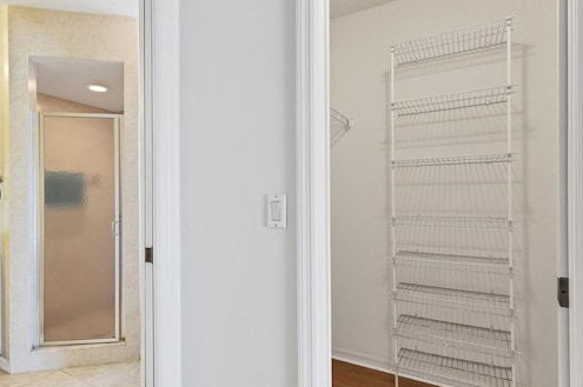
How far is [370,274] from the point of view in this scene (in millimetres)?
2788

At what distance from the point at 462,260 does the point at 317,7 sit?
6.32ft

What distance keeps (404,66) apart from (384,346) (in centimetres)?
203

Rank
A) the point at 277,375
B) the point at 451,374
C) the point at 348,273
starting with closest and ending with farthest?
1. the point at 277,375
2. the point at 451,374
3. the point at 348,273

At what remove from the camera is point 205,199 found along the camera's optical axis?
4.55 ft

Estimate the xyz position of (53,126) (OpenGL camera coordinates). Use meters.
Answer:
(-1.89, 0.53, -2.75)

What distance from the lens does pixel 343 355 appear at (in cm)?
287

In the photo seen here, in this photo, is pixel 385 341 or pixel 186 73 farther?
pixel 385 341

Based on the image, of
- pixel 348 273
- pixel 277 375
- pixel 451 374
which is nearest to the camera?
pixel 277 375

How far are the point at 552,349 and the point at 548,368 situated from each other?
117mm

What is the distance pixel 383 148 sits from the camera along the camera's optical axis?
2763 mm

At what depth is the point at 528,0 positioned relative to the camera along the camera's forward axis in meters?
2.32

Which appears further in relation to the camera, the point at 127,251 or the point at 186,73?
the point at 127,251

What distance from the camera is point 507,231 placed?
2.33 metres

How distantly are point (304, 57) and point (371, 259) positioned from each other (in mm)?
1936

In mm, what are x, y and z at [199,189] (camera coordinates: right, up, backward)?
(-363, 13, -1402)

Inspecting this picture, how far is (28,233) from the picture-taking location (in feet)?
8.35

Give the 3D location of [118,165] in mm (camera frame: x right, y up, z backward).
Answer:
(-1446, 235, -2922)

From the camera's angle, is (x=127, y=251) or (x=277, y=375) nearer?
(x=277, y=375)

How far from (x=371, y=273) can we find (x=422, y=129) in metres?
1.10

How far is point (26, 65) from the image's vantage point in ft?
8.36

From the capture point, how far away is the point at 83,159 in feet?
9.35

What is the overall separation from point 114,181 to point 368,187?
6.69 feet
